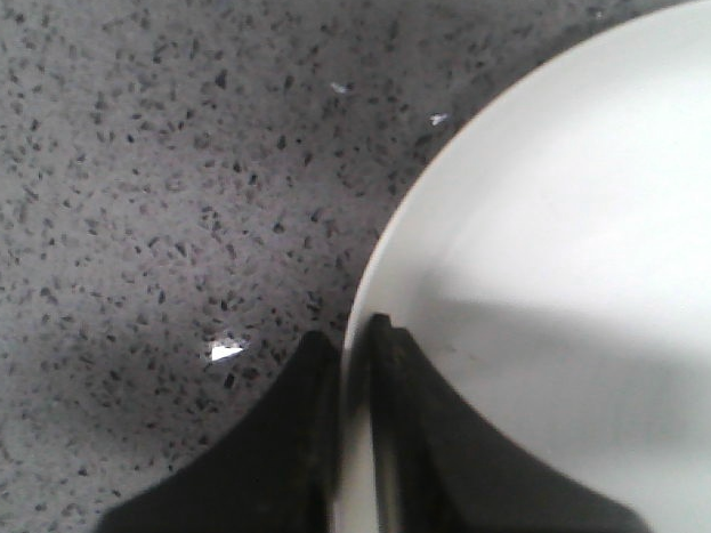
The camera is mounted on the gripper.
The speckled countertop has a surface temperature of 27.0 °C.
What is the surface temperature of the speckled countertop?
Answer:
The speckled countertop's surface temperature is 27.0 °C.
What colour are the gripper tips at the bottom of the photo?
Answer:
Black
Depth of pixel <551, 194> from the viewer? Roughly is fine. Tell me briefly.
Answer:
0.13 m from the camera.
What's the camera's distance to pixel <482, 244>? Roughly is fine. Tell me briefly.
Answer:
Somewhere near 0.13 m.
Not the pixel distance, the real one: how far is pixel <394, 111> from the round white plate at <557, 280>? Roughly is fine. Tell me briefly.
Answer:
approx 0.05 m
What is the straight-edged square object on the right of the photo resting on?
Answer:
It's curved, not square; it's on a speckled surface.
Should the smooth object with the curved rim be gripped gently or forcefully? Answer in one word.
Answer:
Gently
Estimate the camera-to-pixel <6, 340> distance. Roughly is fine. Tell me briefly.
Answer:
Pixel <6, 340> sits about 0.13 m away.
